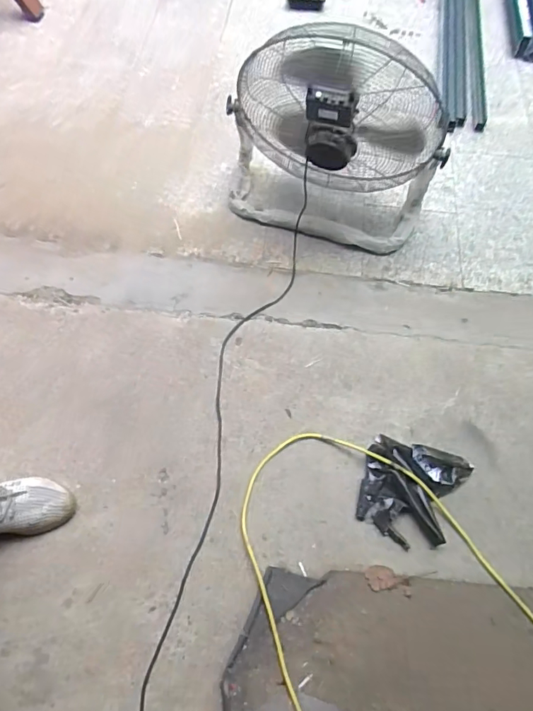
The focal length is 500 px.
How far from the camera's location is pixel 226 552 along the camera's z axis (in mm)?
1039

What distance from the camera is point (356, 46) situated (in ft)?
3.573

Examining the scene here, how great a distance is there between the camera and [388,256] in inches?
60.21

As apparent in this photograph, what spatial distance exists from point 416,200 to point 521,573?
106.3 centimetres

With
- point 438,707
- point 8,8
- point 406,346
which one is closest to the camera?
point 438,707

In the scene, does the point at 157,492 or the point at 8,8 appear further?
the point at 8,8

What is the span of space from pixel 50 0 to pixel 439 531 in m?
2.521

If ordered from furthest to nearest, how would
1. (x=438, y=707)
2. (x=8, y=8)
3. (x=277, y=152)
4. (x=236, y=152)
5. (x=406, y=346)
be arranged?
(x=8, y=8)
(x=236, y=152)
(x=277, y=152)
(x=406, y=346)
(x=438, y=707)

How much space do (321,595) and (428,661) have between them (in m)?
0.231

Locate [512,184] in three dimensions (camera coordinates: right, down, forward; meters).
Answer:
(0.844, -0.589, 1.723)

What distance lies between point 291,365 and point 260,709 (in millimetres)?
713

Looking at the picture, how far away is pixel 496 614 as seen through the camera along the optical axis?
100.6 centimetres

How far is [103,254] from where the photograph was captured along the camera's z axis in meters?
1.447

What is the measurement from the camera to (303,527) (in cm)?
107.8

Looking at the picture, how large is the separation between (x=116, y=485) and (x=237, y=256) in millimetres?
754

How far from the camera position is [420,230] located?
5.184ft

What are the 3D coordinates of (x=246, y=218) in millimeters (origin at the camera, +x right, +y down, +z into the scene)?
(-63, -428, 1561)

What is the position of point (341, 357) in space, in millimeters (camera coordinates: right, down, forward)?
(190, 4, 1277)

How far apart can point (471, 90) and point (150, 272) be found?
1386 millimetres

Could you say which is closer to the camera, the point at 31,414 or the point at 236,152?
the point at 31,414

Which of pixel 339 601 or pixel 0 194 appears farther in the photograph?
pixel 0 194

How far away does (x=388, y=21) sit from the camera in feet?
6.767

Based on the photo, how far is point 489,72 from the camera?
1937 mm
